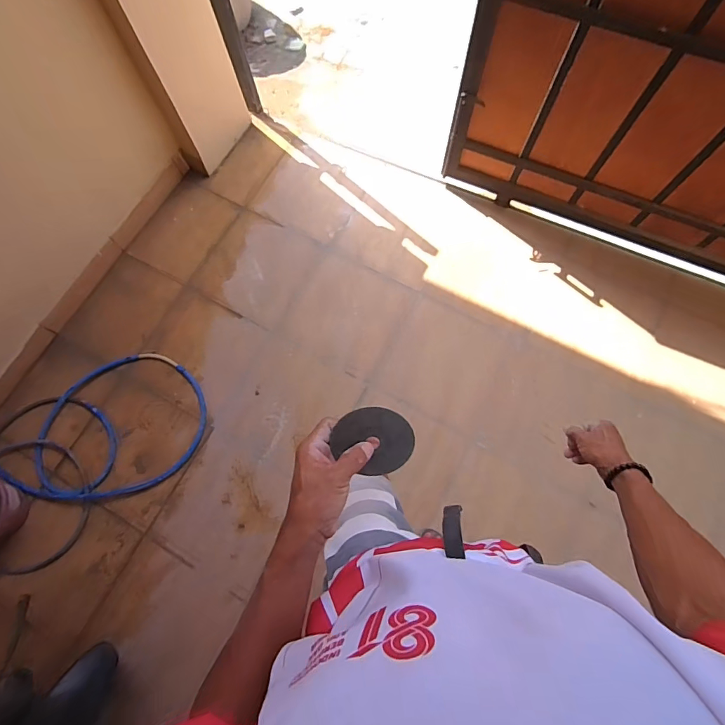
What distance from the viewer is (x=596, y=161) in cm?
132.2

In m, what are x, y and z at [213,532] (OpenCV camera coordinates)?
(-0.473, 0.537, 1.319)

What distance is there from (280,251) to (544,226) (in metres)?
0.99

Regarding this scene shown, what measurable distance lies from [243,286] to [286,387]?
410 millimetres

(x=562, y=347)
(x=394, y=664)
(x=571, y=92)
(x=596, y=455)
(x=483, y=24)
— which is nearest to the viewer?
(x=394, y=664)

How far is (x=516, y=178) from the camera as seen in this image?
1.49 m

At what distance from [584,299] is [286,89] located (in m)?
1.50

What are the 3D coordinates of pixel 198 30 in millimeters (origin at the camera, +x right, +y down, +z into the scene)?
(-507, -1022, 1311)

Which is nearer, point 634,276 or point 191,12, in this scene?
point 191,12

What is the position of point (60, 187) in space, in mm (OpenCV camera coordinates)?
(-934, -541, 1300)

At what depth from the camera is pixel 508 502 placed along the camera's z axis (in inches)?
50.94

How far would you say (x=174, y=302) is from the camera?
154.7 cm

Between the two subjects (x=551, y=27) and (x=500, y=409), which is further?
(x=500, y=409)

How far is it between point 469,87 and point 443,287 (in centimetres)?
59.9

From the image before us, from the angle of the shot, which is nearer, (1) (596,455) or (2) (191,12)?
(1) (596,455)

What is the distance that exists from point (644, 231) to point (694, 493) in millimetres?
864

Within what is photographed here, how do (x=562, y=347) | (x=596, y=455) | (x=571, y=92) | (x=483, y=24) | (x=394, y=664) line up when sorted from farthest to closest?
1. (x=562, y=347)
2. (x=571, y=92)
3. (x=483, y=24)
4. (x=596, y=455)
5. (x=394, y=664)

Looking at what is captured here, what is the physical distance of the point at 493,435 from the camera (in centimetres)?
137.5

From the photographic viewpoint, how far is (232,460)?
4.461 ft

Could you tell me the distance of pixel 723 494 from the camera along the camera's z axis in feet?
4.14

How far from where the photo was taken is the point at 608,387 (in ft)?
4.57

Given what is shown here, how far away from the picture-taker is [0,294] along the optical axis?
1361 millimetres

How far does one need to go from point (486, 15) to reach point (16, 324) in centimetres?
172.7
